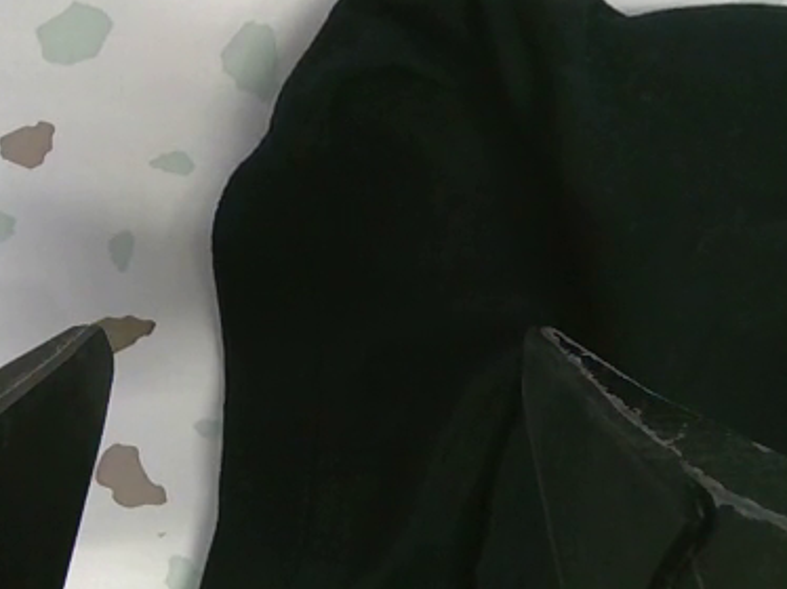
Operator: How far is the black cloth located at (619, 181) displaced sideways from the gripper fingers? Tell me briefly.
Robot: Probably 6.4 cm to the right.
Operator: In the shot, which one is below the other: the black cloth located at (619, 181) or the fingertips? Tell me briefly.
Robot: The fingertips appear below the black cloth located at (619, 181) in the shot.
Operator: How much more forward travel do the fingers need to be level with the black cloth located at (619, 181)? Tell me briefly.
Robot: About 3.9 cm along the axis.
